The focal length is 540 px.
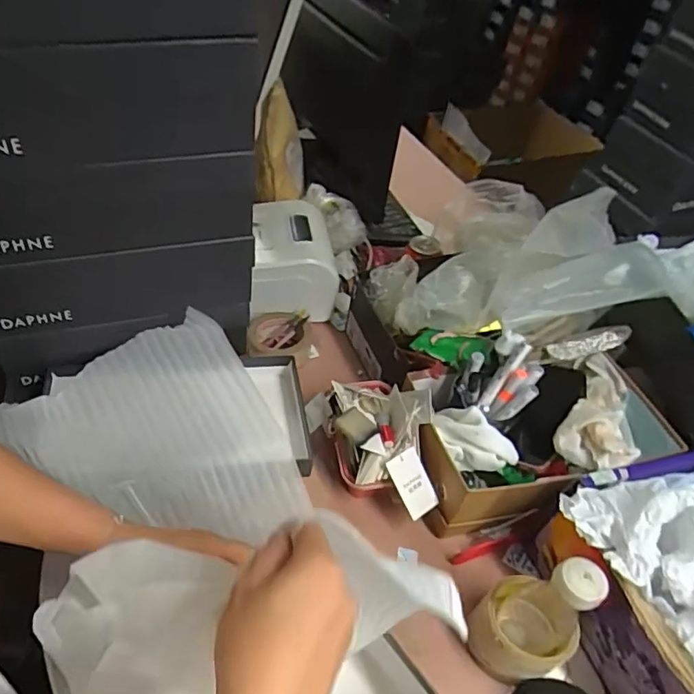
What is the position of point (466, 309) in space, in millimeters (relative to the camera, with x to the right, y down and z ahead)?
(155, -45, 761)

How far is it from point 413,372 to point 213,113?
0.393 meters

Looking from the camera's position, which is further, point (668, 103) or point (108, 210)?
point (668, 103)

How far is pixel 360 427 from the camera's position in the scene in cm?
64.8

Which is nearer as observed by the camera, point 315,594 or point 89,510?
point 315,594

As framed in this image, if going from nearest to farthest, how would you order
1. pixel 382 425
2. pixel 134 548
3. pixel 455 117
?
pixel 134 548 < pixel 382 425 < pixel 455 117

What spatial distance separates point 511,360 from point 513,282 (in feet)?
0.332

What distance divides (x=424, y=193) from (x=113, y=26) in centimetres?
80.8

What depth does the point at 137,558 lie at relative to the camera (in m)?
0.345

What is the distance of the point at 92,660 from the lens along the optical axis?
32.2 centimetres

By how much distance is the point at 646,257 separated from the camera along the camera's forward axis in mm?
785

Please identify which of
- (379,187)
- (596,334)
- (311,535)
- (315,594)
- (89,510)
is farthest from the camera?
(379,187)

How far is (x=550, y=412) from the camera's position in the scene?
837mm

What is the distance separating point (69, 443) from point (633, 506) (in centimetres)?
55.1

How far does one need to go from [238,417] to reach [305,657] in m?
0.335

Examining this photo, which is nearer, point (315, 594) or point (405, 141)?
point (315, 594)

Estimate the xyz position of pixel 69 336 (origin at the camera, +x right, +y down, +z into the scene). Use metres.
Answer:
(-0.320, -0.010, 0.592)

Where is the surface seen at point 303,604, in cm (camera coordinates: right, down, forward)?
(-2.2, 12.7, 25.3)

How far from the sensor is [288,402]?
2.354ft

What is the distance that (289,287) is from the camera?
34.07 inches

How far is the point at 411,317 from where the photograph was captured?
78.4 centimetres

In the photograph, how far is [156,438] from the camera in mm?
535

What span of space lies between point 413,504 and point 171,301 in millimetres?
373
